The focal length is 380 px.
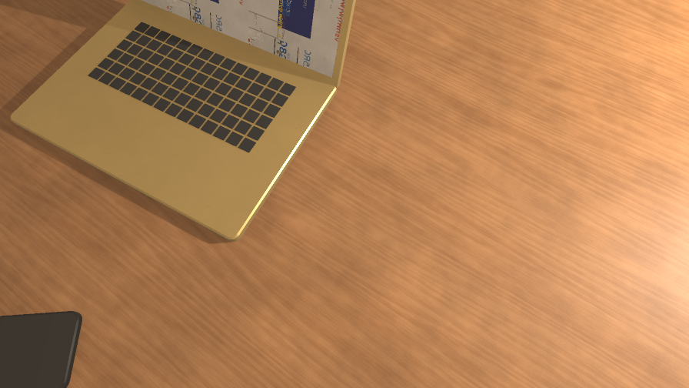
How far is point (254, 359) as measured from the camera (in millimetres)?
377

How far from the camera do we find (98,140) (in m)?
0.473

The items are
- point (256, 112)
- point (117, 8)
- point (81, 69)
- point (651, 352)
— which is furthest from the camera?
point (117, 8)

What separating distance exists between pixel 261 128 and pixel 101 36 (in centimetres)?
29.3

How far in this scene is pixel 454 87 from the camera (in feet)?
1.664

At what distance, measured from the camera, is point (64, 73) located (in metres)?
0.518

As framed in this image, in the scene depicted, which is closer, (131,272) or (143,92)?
(131,272)

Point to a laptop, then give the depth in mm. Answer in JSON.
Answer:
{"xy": [197, 99], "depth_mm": 494}

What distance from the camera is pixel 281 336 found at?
385 millimetres

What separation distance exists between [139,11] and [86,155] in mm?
244

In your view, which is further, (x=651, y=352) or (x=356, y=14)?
(x=356, y=14)

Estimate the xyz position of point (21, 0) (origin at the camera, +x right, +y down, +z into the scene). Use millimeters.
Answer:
(-507, -304, 596)

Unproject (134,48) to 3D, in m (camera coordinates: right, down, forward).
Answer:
(-0.293, -0.203, 0.532)

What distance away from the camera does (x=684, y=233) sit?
41.8cm

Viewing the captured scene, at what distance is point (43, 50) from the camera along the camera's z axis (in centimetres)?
55.2

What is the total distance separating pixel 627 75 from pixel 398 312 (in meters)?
0.443

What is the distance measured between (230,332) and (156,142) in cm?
25.0

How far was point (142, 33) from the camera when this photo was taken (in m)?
0.545
